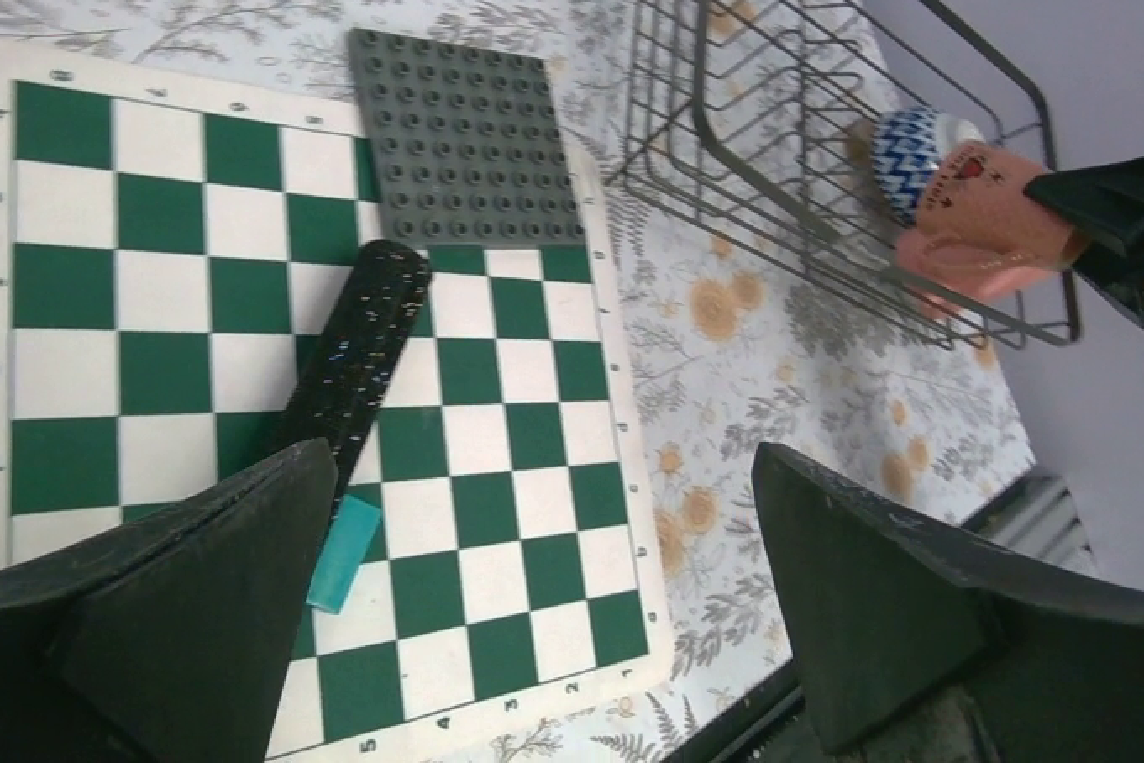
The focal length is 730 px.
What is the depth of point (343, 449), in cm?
31.2
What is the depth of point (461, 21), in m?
0.449
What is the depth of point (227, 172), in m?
0.348
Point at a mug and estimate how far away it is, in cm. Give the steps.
Position in the image: (918, 133)
Opposite edges: (881, 190), (943, 113)
Size in pixels = √((943 - 881)² + (190 - 113)²) = 99 px
True size ≈ 8.1 cm
Distance from the camera = focal length × true size / size in pixels = 730 × 8.1 / 99 = 59.7 cm
